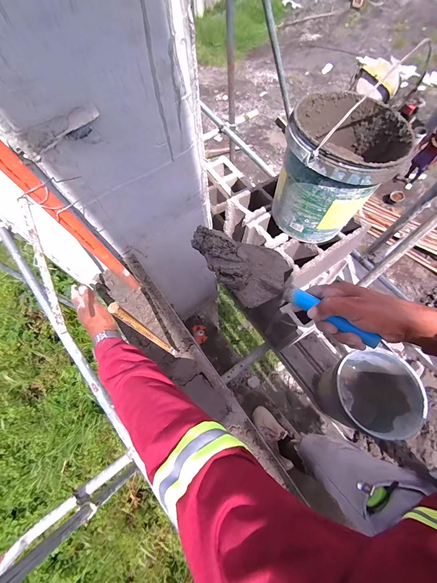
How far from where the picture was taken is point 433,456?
1183mm

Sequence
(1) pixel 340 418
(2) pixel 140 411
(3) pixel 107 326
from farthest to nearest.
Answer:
1. (1) pixel 340 418
2. (3) pixel 107 326
3. (2) pixel 140 411

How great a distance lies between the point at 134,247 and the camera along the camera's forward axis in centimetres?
69.3

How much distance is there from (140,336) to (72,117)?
0.42 m

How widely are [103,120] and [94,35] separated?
0.10m

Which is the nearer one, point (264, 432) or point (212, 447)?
point (212, 447)

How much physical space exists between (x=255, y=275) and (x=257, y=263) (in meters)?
0.02

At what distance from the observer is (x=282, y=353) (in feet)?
4.51

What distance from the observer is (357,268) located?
64.84 inches

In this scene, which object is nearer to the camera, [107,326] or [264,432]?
[107,326]

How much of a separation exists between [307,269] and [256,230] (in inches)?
8.86

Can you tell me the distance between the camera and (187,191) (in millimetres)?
672

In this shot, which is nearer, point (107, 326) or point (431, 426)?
point (107, 326)

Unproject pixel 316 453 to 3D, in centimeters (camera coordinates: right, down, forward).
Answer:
(30.0, 49.9, 79.2)

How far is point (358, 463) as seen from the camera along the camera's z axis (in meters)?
0.62

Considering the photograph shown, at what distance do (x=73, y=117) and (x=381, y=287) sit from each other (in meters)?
1.72

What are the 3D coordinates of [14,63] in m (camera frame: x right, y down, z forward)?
(-0.245, -0.274, 0.310)

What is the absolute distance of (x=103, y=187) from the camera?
20.12 inches

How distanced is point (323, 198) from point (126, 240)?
0.55 m

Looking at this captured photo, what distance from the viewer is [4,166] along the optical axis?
306mm

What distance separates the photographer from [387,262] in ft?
4.26

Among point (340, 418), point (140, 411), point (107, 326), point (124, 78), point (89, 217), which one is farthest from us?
point (340, 418)

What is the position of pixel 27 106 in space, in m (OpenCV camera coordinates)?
(-0.256, -0.249, 0.346)
